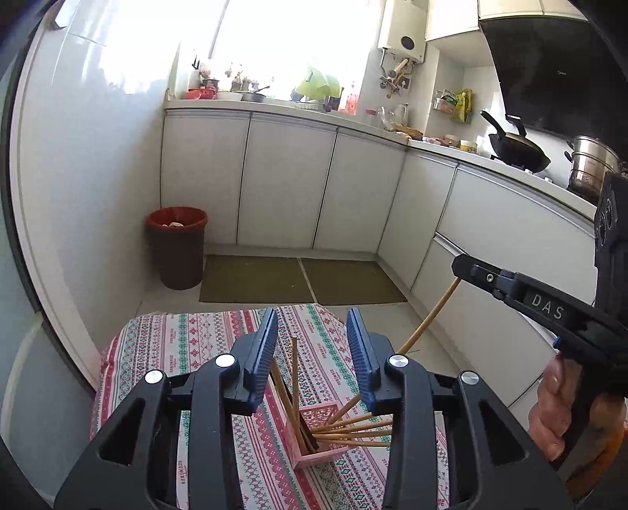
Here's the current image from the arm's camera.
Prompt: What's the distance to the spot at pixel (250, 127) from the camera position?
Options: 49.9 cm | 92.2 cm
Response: 92.2 cm

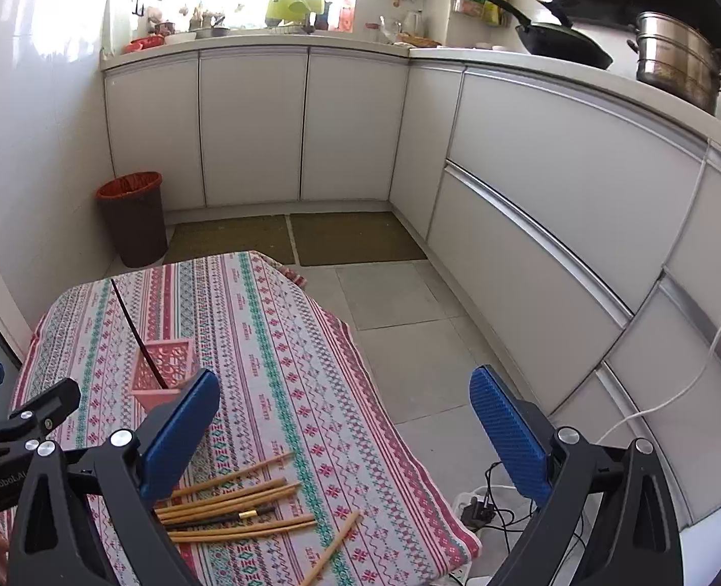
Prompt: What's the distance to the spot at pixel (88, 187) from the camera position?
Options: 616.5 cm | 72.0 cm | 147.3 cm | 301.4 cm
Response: 72.0 cm

